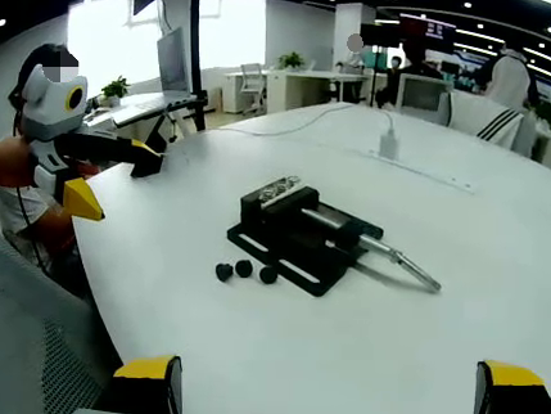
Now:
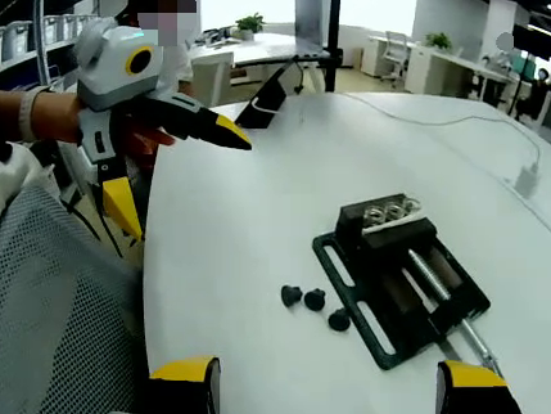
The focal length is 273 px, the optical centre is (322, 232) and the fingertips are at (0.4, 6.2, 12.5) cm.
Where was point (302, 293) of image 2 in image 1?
[232, 267]
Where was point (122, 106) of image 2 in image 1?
[60, 138]
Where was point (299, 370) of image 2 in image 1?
[251, 319]
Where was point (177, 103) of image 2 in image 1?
[99, 135]
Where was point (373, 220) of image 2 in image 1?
[267, 197]
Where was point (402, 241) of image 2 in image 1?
[294, 203]
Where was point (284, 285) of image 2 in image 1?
[216, 266]
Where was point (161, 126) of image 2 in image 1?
[87, 159]
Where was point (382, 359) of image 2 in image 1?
[312, 289]
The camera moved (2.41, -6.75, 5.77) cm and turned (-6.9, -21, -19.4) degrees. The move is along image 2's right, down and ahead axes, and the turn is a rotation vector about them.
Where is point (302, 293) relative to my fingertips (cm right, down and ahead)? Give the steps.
Match in image 1: (232, 267)
Lens distortion: small
With the camera's turn undone = (232, 267) rotated by (6.9, 21, 19.4) degrees = (333, 220)
Parallax in y = 220 - 293 = -73 px
Pixels from centre = 220 - 232 = -12 px
Depth = (focal length × move down - pixels from centre × move ahead) / parallax = (273 × (-6.75) - (-12) × 5.77) / (-73) = (-1842.75 - (-69.24)) / (-73) = -1773.51 / (-73) = 24.3 cm
Right of the camera = (x - centre x) × depth / focal length = (302 - 322) × 24.3 / 273 = -1.8 cm
Down from the camera = (y - centre y) × depth / focal length = (293 - 232) × 24.3 / 273 = 5.4 cm
Offset = (right, down, depth) - fingertips = (-1.8, 5.4, 24.3) - (0.4, 6.2, 12.5) = (-2.2, -0.8, 11.8) cm
Between the fingers? no
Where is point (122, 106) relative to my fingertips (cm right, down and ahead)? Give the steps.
Match in image 1: (60, 138)
Lens distortion: too large to triangulate
Depth by eye ≈ 17.7 cm
Right of the camera ≈ -18.1 cm
Down from the camera ≈ -11.4 cm
Offset = (right, down, depth) - fingertips = (-18.1, -11.4, 17.7) - (0.4, 6.2, 12.5) = (-18.5, -17.6, 5.2) cm
Between the fingers? no
